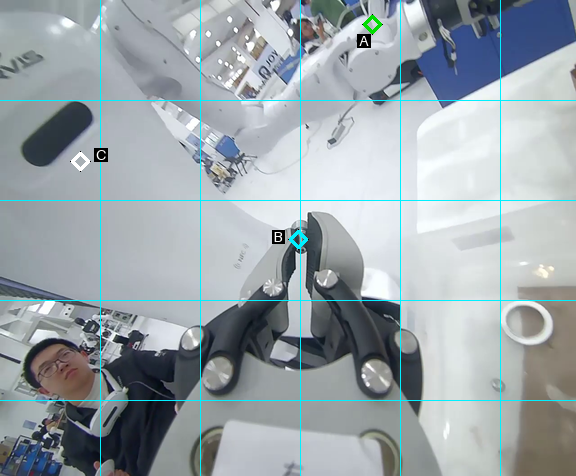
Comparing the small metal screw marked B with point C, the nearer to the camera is the small metal screw marked B.
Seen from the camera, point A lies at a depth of 327 millimetres.
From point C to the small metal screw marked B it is 214 millimetres.
